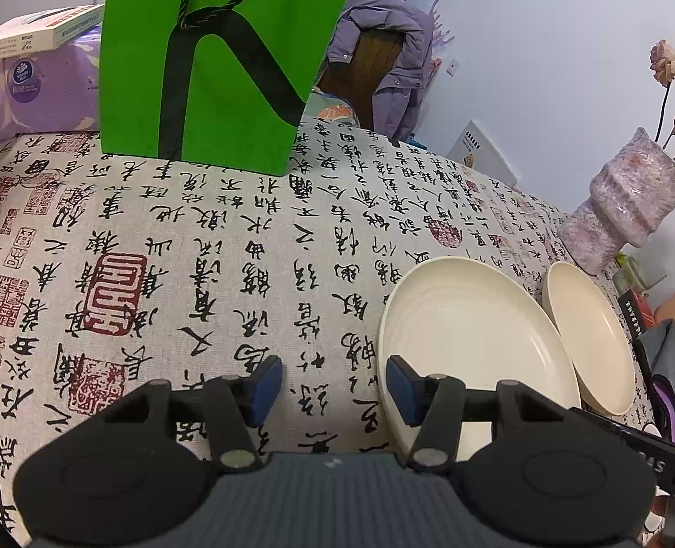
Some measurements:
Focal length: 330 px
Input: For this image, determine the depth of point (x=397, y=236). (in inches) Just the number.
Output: 11.1
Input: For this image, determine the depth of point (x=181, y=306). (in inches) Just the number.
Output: 7.0
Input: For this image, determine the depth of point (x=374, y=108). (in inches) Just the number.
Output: 33.3
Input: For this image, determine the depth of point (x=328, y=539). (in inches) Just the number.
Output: 1.5
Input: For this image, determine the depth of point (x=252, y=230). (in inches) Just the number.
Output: 9.0
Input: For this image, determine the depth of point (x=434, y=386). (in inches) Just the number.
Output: 4.1
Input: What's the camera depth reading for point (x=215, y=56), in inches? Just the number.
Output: 7.3
